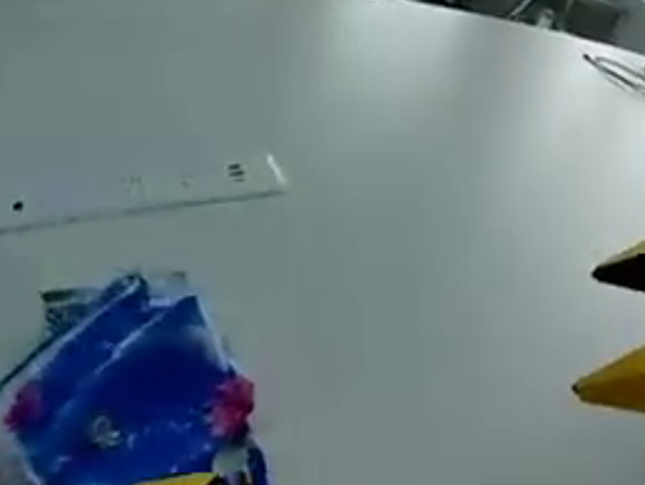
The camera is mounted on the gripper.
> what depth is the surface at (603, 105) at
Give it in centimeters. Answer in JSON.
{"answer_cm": 86.2}
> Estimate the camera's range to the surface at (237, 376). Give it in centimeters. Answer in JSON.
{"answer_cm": 27.8}
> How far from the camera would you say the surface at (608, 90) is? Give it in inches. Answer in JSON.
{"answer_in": 37.9}
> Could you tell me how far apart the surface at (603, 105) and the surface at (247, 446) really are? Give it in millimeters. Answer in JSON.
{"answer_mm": 896}
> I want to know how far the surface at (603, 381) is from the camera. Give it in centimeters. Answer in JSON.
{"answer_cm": 16.4}
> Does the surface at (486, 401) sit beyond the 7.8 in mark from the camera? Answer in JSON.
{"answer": true}
